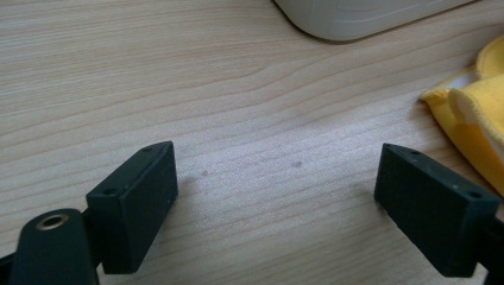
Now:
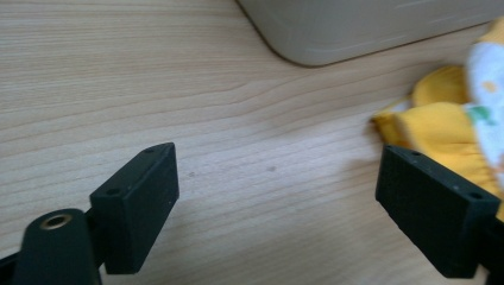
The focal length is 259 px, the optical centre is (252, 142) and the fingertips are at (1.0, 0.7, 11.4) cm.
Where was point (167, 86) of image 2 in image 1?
[178, 76]
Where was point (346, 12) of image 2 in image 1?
out of view
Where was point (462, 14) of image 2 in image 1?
out of view
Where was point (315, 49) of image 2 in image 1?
[344, 20]
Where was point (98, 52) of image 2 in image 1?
[107, 46]
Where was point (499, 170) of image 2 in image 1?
out of view
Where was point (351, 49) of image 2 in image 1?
[391, 17]
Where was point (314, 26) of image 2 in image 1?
out of view
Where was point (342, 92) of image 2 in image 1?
[382, 69]
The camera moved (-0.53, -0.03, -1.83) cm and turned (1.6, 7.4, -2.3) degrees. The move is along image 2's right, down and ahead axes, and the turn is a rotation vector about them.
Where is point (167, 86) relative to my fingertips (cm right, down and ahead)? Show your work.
Same point in image 1: (178, 76)
Lens distortion: small
Without the rotation = (178, 76) rotated by (-1.6, -7.4, 2.3) degrees = (144, 77)
Shift in x = 144 - 167 = -23 px
Pixels from centre = 144 - 252 = -108 px
Depth = (focal length * move right - pixels from centre * move ahead) / shift = (259 * (-0.53) - (-108) * (-1.83)) / (-23) = (-137.27 - 197.64) / (-23) = -334.91 / (-23) = 14.6 cm
Right of the camera = (x - centre x) * depth / focal length = (167 - 252) * 14.6 / 259 = -4.8 cm
Down from the camera = (y - centre y) * depth / focal length = (86 - 142) * 14.6 / 259 = -3.2 cm
From the fingertips = (right, down, depth) - fingertips = (-4.8, -3.2, 14.6) - (1.0, 0.7, 11.4) = (-5.8, -3.9, 3.2) cm
Between the fingers? no
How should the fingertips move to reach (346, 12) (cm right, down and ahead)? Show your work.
Same point in image 1: out of view, so can't triangulate
Depth by eye: about 13.1 cm
Right of the camera = (x - centre x) * depth / focal length = (346 - 252) * 13.1 / 259 = 4.8 cm
Down from the camera = (y - centre y) * depth / focal length = (12 - 142) * 13.1 / 259 = -6.6 cm
From the fingertips = (right, down, depth) - fingertips = (4.8, -6.6, 13.1) - (1.0, 0.7, 11.4) = (3.8, -7.3, 1.7) cm
Between the fingers? no
